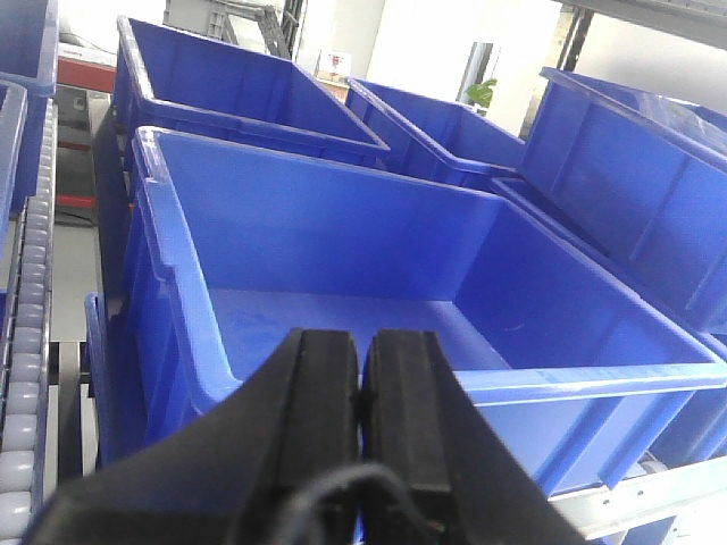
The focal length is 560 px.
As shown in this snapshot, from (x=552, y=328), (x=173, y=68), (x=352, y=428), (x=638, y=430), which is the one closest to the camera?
(x=352, y=428)

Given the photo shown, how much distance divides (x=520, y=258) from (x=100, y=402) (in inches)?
19.54

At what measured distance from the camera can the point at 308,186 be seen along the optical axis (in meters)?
0.611

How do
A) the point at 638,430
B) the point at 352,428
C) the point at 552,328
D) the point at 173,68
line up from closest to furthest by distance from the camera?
the point at 352,428 → the point at 638,430 → the point at 552,328 → the point at 173,68

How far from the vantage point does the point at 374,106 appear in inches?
42.19

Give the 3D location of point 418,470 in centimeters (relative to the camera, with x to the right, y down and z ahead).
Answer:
(0.9, 2.9, 7.4)

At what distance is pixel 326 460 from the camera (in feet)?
0.256

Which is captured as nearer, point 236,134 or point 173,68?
point 236,134

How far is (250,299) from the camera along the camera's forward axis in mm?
629

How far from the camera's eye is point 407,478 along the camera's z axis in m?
0.073

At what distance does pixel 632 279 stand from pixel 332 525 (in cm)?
71.1

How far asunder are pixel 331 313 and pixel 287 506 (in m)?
0.595

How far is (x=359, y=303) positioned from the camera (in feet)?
2.316

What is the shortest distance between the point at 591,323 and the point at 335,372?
0.583 m

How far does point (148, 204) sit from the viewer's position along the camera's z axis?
1.355 ft

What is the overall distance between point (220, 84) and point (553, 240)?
69.4 centimetres

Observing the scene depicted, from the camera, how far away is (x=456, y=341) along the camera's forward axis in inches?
28.16

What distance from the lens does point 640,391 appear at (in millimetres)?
461

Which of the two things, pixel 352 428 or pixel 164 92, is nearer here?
pixel 352 428

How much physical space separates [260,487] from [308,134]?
27.22 inches

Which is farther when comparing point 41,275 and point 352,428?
point 41,275

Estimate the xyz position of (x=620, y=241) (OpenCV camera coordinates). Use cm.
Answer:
(34.7, -0.9, 72.7)

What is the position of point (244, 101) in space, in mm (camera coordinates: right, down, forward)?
(-205, -285, 1096)
